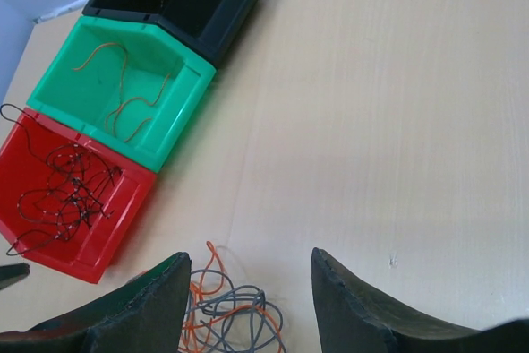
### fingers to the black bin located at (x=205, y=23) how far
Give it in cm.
29.4 cm

